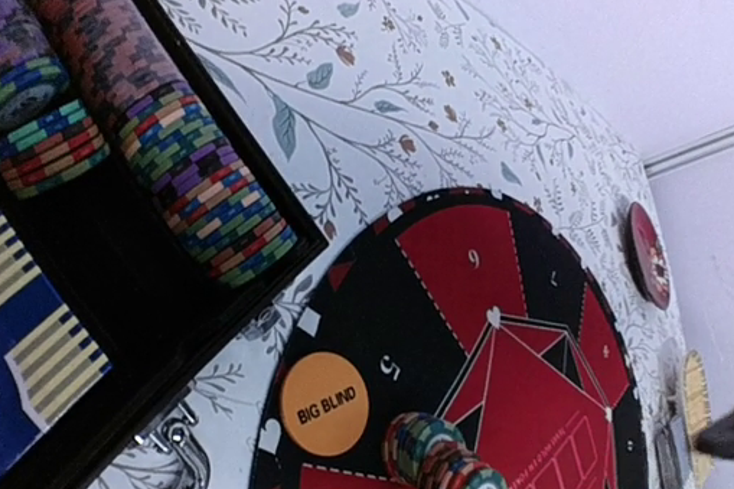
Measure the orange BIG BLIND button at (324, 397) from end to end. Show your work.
Actual span ≈ 4.8 cm
Opposite edges: (324, 352), (324, 455)
Span in the image = 455 - 352 = 103 px
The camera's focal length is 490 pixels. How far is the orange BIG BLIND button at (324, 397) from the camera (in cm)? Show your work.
Distance = focal length × actual span / span in the image = 490 × 4.8 / 103 = 22.8 cm
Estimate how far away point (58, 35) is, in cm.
13.8
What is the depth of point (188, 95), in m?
0.163
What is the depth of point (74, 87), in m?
0.143
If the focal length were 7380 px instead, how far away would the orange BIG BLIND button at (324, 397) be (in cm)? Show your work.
Distance = focal length × actual span / span in the image = 7380 × 4.8 / 103 = 343.9 cm
